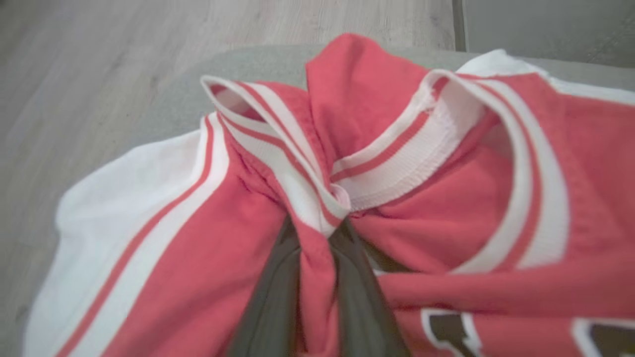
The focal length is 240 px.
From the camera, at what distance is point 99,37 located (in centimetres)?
79.4

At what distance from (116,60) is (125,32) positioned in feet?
0.418

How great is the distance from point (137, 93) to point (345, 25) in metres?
0.650

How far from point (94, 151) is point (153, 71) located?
0.958 ft

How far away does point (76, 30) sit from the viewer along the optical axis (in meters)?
0.821

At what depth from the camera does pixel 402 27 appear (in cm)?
70.2

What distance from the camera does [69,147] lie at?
64.3 cm

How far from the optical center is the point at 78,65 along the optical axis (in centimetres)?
75.6

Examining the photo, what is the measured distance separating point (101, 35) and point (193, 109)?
3.349ft

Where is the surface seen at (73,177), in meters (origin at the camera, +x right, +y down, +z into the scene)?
(-0.641, -0.030, 0.607)

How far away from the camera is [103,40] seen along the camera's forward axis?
787mm

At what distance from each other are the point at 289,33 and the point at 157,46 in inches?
17.02

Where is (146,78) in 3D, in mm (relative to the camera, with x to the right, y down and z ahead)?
(-515, -332, 709)

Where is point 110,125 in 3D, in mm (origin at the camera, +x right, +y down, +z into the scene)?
(-581, -179, 658)

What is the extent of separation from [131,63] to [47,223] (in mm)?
521

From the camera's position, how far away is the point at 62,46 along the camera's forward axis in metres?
0.798

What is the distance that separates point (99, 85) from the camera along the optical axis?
2.346ft

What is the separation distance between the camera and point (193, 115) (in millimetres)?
178
